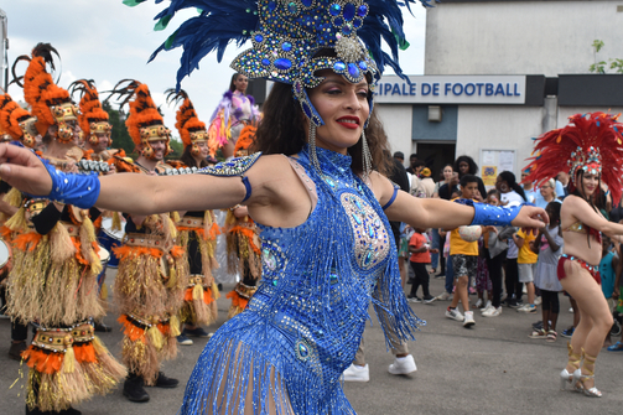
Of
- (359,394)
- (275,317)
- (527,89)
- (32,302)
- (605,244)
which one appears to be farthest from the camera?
(527,89)

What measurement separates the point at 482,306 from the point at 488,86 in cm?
856

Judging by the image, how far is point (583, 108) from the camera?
15.6m

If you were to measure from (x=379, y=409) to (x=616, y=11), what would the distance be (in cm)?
1667

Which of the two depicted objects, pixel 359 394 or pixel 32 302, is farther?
pixel 359 394

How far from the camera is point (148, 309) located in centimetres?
490

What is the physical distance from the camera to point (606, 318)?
5235mm

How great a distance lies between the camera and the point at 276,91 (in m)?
2.43

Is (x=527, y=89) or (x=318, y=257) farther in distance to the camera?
(x=527, y=89)

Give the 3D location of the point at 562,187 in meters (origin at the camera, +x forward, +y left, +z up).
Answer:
(9.84, -4.02, 0.32)

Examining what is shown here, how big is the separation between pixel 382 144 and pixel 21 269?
111 inches

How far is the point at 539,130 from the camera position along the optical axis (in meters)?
15.9

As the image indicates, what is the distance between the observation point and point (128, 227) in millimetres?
5068

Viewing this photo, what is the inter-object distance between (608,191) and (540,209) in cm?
425

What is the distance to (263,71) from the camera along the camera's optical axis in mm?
2264

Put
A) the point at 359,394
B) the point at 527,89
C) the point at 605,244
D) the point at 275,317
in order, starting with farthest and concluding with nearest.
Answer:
the point at 527,89 → the point at 605,244 → the point at 359,394 → the point at 275,317

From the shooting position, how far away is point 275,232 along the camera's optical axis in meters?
2.13

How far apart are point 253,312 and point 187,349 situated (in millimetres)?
4462

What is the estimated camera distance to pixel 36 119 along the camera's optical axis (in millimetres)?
4658

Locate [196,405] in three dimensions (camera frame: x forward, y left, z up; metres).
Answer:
(2.10, 0.39, -0.67)

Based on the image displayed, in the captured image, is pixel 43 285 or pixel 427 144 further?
pixel 427 144

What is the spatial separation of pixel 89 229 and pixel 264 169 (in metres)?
2.73

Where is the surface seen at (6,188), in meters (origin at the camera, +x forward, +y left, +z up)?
(6.49, 3.21, 0.20)
